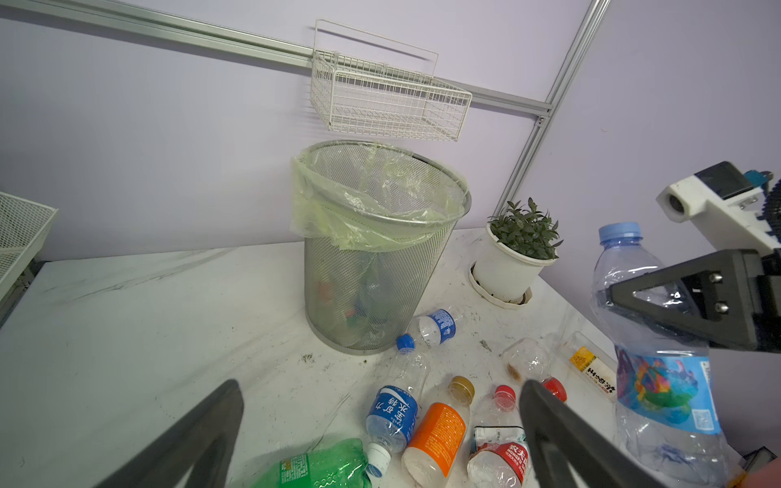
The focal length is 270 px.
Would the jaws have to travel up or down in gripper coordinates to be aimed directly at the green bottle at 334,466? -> Down
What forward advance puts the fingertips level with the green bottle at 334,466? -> 11.0 centimetres
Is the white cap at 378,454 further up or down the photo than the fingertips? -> Down
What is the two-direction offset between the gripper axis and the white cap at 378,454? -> Left 0.3 centimetres, then down 28.4 centimetres
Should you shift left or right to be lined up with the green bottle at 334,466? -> Left
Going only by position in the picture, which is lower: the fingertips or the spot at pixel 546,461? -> The spot at pixel 546,461
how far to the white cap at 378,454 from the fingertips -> 31.2 centimetres
